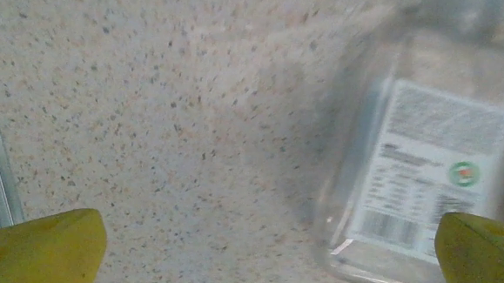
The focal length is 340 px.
> If the gripper were to line up with the white label, would it shift left or right?
1. left 2. right
2
> From the camera, how far is the white label?
1. 16.7 centimeters 2. 29.2 centimeters
1
